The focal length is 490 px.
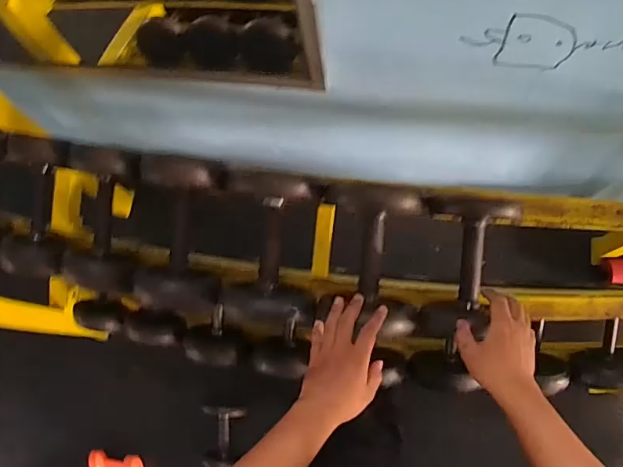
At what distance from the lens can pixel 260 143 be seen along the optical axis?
1.193 meters

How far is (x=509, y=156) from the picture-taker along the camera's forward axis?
3.229ft

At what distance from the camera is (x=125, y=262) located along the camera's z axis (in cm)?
72.8

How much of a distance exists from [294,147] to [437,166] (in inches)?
13.87

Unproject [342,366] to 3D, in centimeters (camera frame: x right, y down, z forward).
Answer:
(3.3, 16.2, 57.6)

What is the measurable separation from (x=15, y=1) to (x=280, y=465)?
3.261ft

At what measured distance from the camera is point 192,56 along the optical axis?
4.105ft

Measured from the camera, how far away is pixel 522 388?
493mm

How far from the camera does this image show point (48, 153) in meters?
0.719

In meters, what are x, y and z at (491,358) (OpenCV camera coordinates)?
(0.202, 0.152, 0.525)

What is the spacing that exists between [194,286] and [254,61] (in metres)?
0.722

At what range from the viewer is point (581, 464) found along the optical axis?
39.8 centimetres

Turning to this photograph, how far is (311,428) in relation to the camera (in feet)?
1.689

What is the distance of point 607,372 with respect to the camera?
91.5 centimetres

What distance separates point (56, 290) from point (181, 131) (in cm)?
58.2

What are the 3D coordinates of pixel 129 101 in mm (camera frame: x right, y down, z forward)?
(-480, -315, 1152)
